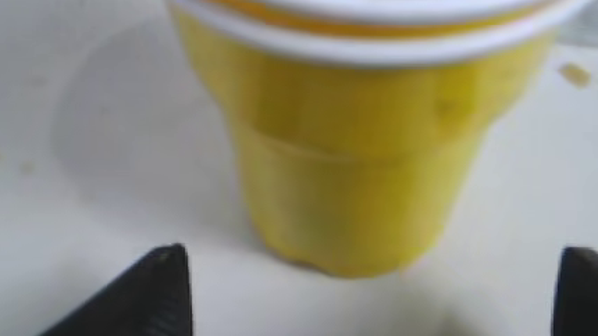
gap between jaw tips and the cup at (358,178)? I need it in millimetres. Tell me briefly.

Straight-line range from the fingertips to the cup at (358,178): 29 millimetres.

